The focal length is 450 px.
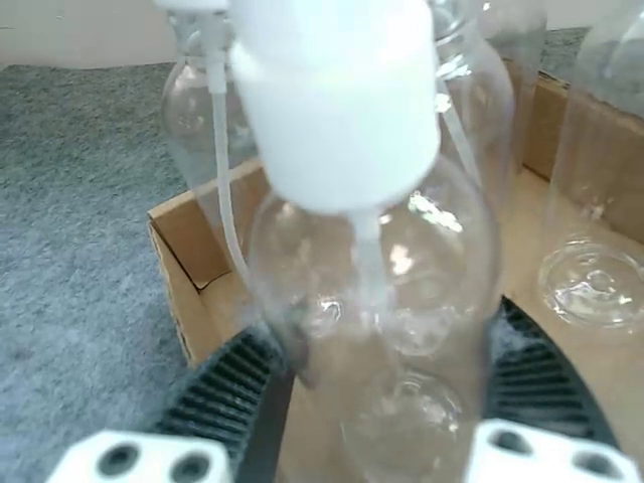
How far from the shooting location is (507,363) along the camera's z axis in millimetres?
91

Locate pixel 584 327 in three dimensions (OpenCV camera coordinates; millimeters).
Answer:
(81, 27, 140)

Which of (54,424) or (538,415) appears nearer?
(538,415)

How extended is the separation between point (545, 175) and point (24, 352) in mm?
215

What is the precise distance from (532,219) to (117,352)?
0.528 feet

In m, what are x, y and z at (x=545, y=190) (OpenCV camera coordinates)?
(0.088, -0.019, 0.178)

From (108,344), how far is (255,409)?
10.0 cm

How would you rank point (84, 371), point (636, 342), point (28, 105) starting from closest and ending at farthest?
point (636, 342) → point (84, 371) → point (28, 105)

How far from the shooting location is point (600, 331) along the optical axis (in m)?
0.14

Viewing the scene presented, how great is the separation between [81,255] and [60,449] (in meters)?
0.09

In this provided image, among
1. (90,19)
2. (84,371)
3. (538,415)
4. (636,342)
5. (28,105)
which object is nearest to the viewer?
(538,415)

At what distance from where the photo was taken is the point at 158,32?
35.5 centimetres

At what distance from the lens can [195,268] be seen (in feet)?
0.59

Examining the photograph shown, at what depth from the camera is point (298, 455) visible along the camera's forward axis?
132 mm

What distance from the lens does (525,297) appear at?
15.0 cm

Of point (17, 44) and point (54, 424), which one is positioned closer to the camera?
point (54, 424)

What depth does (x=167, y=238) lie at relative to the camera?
0.554 feet

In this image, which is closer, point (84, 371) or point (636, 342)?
point (636, 342)

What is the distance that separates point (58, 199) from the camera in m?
0.24

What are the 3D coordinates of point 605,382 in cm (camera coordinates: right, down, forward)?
(8.0, 4.0, 12.8)

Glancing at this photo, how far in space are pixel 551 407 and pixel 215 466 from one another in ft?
0.20

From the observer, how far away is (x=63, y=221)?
224 mm
